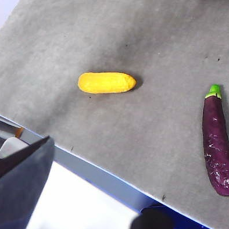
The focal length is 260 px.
The width of the eggplant at column 219, row 140 is 0.036m.
Of the eggplant at column 219, row 140 and the corn cob at column 106, row 82, nearest the camera position is the eggplant.
Judging from the image, the eggplant at column 219, row 140 is about 0.153m long.
Width-wise, the corn cob at column 106, row 82 comes in at 0.041m.
The eggplant at column 219, row 140 and the corn cob at column 106, row 82 are 0.242m apart.
From the lens, the counter at column 150, row 28 is about 0.563m away.
